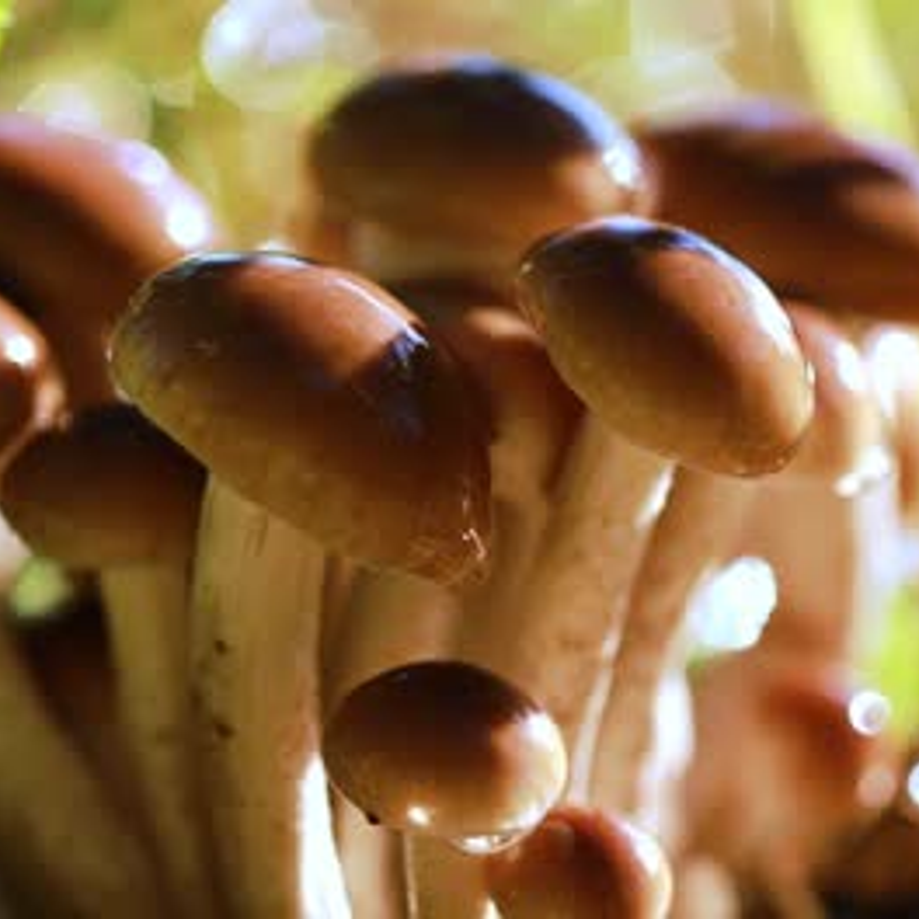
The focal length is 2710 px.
deeper object, the glossy mushroom cap near (40, 224) vs the spot at (266, 457): glossy mushroom cap near (40, 224)
the mushroom stem near (576, 586) camera depth (inches): 9.4
depth of the spot at (767, 172) (inches): 9.8
the spot at (433, 388) depth from viewpoint (inches): 8.1
3D distance between the glossy mushroom cap near (40, 224) and the mushroom stem near (576, 586) (inches): 2.2
camera range to the spot at (527, 130) (inches): 9.2
